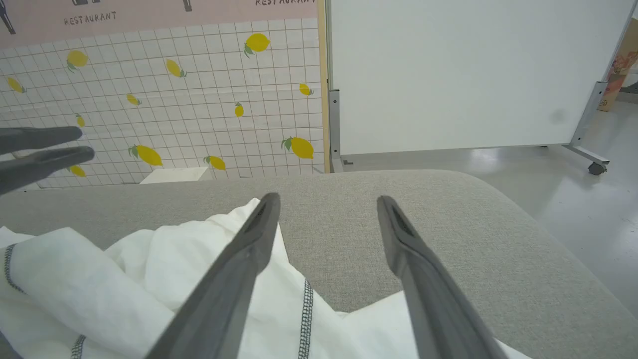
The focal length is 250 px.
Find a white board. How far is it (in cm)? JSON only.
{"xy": [466, 74], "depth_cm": 94.2}
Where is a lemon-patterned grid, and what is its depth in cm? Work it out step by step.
Position in the image: (162, 88)
Edges: (156, 29), (163, 167)
Apparent span = √((163 - 156)² + (167 - 29)²) = 138 px
Actual span ≈ 48.7 cm
Depth = focal length × actual span / apparent span = 250 × 48.7 / 138 = 88.2 cm
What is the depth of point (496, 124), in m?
1.046
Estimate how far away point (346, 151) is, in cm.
111.6
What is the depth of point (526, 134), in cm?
106.7
